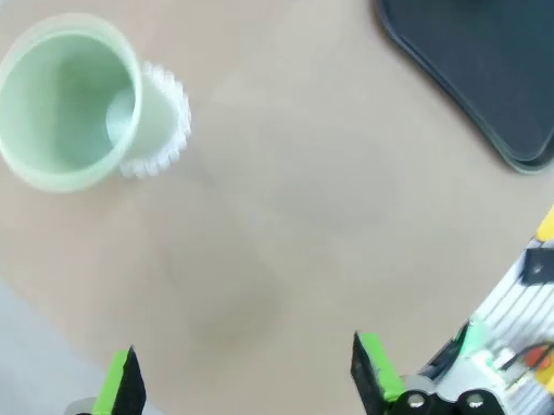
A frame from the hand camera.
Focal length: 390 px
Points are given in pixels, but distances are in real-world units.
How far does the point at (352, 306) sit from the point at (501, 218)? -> 7.4 inches
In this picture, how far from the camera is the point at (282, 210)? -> 13.6 inches
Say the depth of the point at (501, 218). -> 14.9 inches
